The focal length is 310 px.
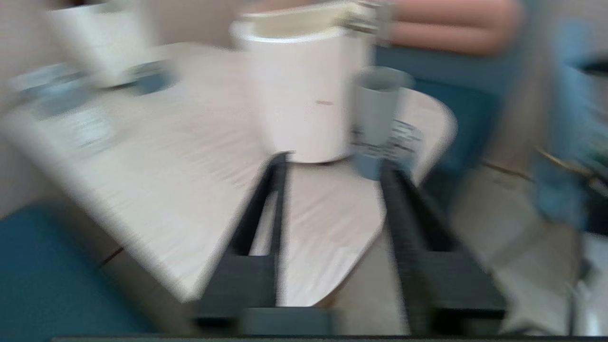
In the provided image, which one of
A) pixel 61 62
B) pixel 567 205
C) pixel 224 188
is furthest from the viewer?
pixel 61 62

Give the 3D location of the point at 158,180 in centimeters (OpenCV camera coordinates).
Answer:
(-30.2, 1.2, 63.5)

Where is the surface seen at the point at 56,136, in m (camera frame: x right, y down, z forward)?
(-0.684, -0.106, 0.843)

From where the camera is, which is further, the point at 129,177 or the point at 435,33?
the point at 435,33

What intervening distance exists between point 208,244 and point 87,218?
1.151 metres

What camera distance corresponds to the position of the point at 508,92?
4.020ft

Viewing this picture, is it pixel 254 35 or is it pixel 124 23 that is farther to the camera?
pixel 124 23

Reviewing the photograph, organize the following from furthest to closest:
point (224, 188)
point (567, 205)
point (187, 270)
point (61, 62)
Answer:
point (61, 62)
point (567, 205)
point (224, 188)
point (187, 270)

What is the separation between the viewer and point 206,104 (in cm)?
86.3

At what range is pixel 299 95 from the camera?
0.498 meters

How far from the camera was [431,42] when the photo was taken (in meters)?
1.248

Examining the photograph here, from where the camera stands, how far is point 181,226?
530 mm

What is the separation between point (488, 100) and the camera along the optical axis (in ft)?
4.099

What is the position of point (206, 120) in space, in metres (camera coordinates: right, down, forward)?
(-0.255, -0.139, 0.797)

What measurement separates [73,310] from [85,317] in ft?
0.164

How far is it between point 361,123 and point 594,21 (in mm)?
1004

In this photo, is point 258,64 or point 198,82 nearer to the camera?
point 258,64

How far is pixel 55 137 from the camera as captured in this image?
83.9cm

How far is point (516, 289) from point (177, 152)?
1226 mm

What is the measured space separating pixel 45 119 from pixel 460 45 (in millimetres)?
1448

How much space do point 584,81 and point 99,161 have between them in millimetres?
1145

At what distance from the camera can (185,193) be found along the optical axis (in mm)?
593

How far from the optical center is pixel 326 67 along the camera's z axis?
1.546ft
